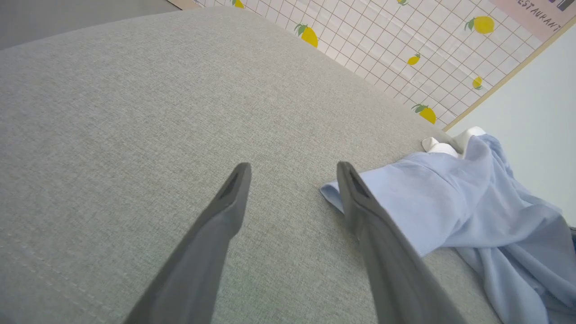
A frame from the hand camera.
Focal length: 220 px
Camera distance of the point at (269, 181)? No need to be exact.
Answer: Along the camera's viewing axis, the point at (269, 181) is 187 millimetres out.
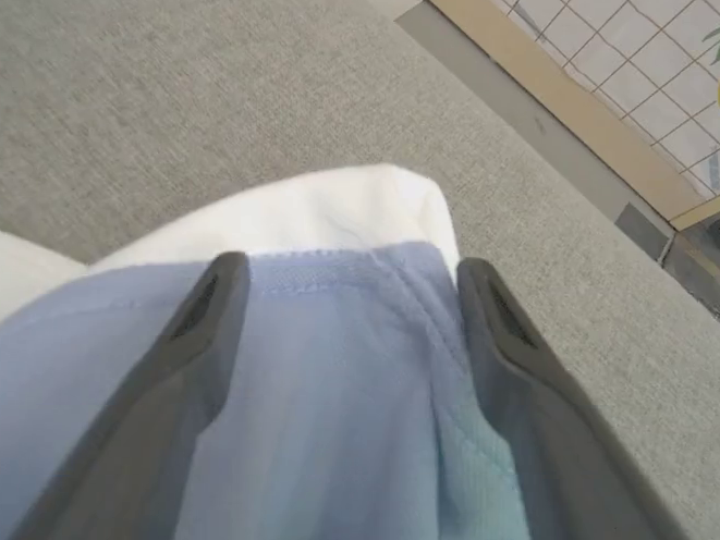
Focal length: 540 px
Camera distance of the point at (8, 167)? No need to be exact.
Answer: Along the camera's viewing axis, the point at (8, 167) is 136 millimetres out.
